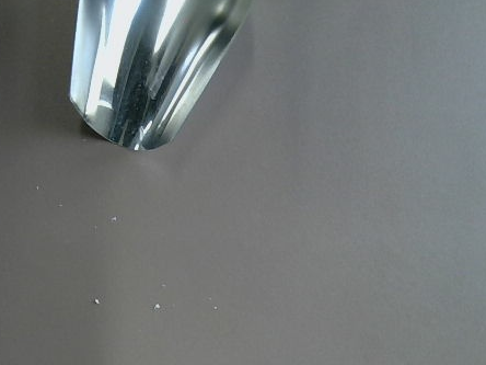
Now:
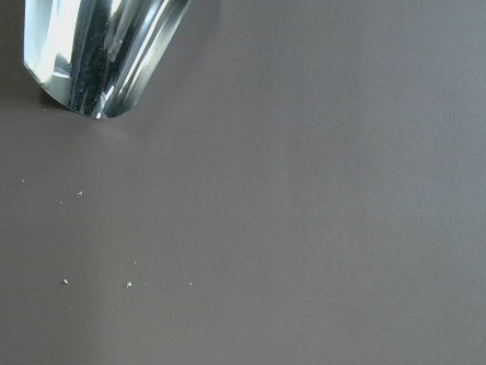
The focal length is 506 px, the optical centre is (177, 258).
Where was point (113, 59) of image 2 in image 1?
[153, 95]
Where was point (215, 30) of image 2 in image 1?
[247, 71]
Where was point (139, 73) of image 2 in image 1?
[177, 110]
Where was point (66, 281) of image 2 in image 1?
[97, 301]
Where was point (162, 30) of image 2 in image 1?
[201, 70]
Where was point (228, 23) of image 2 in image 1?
[259, 65]
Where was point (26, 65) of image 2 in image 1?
[71, 98]
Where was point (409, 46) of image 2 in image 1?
[428, 92]
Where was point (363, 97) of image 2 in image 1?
[384, 138]
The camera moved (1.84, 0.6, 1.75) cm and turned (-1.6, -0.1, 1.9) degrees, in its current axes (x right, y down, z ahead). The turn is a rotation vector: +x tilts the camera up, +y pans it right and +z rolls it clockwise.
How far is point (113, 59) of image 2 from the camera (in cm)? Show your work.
Match in image 1: (153, 95)
Lens distortion: small
With the camera's turn undone = (153, 95) rotated by (1.6, 0.1, -1.9) degrees = (148, 80)
Disparity in x = 148 − 113 = 35 px
Pixels from centre = 148 − 177 = -29 px
Depth = (focal length × move right − pixels from centre × move ahead) ÷ disparity = (506 × 1.84 − (-29) × 1.75) ÷ 35 = (931.04 − (-50.75)) ÷ 35 = 981.79 ÷ 35 = 28.1 cm
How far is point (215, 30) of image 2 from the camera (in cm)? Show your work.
Match in image 1: (247, 71)
Lens distortion: small
With the camera's turn undone = (247, 71) rotated by (1.6, 0.1, -1.9) degrees = (242, 52)
Disparity in x = 242 − 215 = 27 px
Pixels from centre = 242 − 177 = 65 px
Depth = (focal length × move right − pixels from centre × move ahead) ÷ disparity = (506 × 1.84 − 65 × 1.75) ÷ 27 = (931.04 − 113.75) ÷ 27 = 817.29 ÷ 27 = 30.3 cm
